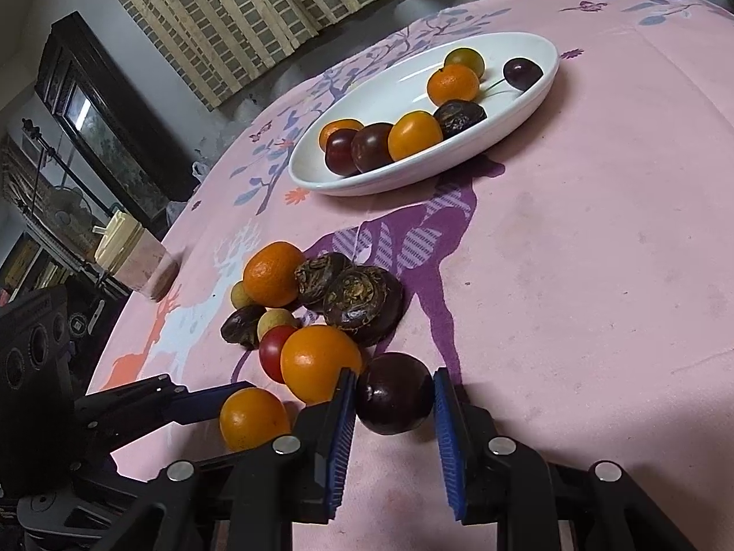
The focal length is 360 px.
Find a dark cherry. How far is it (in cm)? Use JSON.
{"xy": [394, 393], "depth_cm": 11.1}
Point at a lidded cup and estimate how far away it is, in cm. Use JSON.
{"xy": [131, 257], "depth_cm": 36.1}
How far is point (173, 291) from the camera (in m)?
0.373
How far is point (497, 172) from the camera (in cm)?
20.0
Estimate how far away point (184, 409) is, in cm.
16.8
